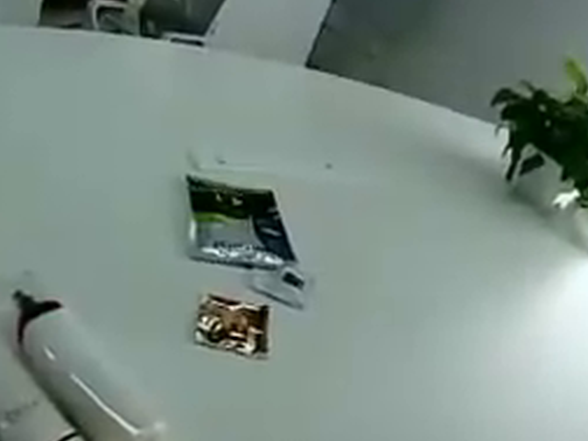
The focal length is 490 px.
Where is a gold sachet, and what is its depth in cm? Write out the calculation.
Pixel: (232, 327)
Endpoints: (196, 318), (266, 333)
Apparent span = sqrt((266 - 196)^2 + (333 - 318)^2) = 72 px
Actual span ≈ 6.5 cm
Depth = focal length * actual span / apparent span = 490 * 6.5 / 72 = 44.2 cm
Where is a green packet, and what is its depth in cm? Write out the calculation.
Pixel: (236, 218)
Endpoints: (189, 216), (288, 234)
Apparent span = sqrt((288 - 189)^2 + (234 - 216)^2) = 101 px
Actual span ≈ 11.5 cm
Depth = focal length * actual span / apparent span = 490 * 11.5 / 101 = 55.8 cm
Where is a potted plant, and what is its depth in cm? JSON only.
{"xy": [565, 134], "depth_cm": 96.2}
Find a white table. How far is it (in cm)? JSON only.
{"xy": [404, 404], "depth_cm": 42.8}
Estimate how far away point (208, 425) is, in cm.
34.5
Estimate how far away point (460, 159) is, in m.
1.126
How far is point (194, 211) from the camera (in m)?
0.545
